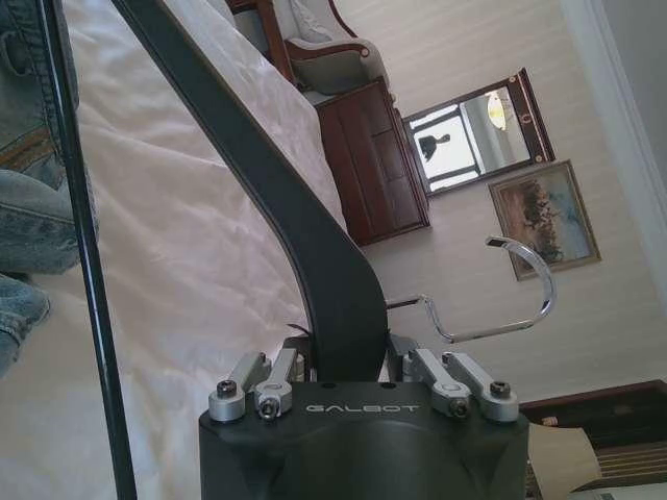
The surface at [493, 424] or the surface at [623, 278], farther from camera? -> surface at [623, 278]
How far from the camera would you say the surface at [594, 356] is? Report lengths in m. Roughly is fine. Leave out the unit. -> 3.1
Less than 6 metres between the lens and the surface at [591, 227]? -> yes
